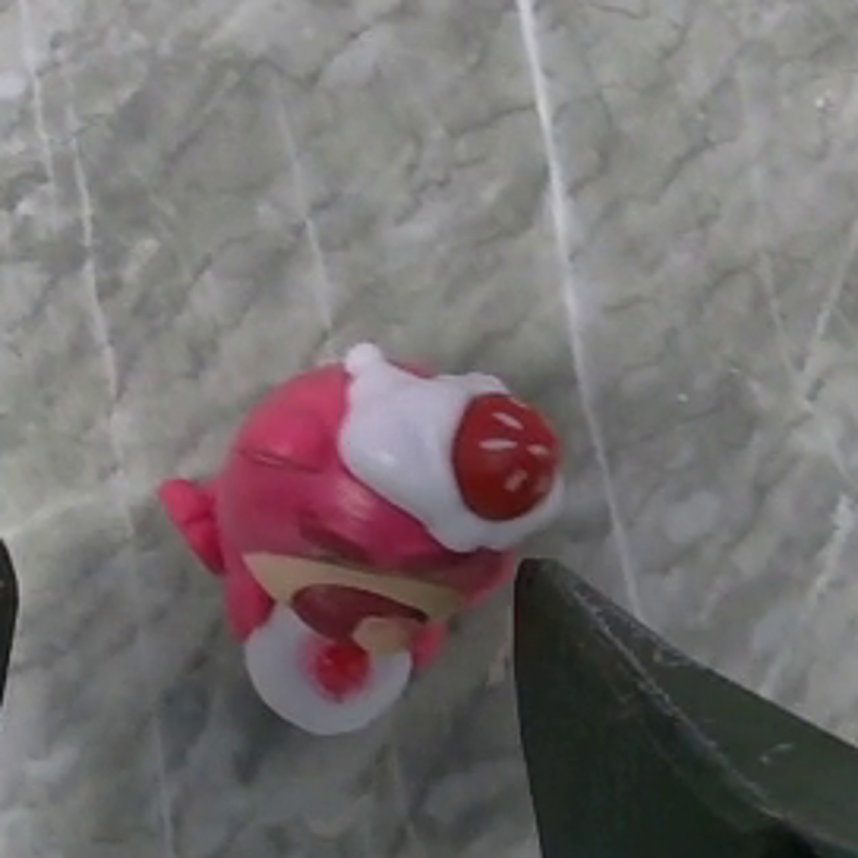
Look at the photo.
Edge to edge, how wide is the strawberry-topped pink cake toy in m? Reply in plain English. Around 0.034 m, I'd say.
